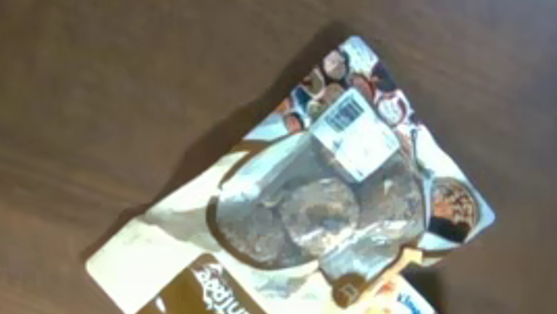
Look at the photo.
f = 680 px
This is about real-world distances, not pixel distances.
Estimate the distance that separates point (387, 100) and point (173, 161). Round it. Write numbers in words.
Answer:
Fourteen centimetres.
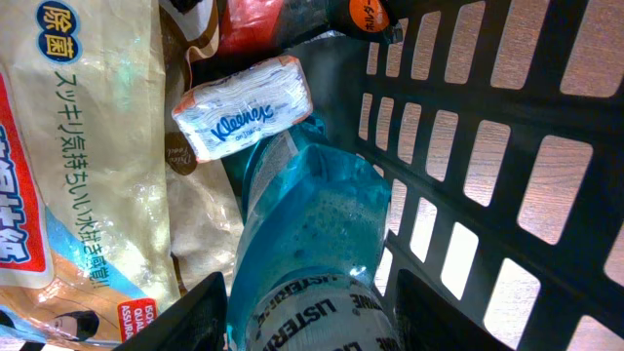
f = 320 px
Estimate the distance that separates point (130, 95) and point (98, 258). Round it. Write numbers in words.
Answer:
Seven centimetres.
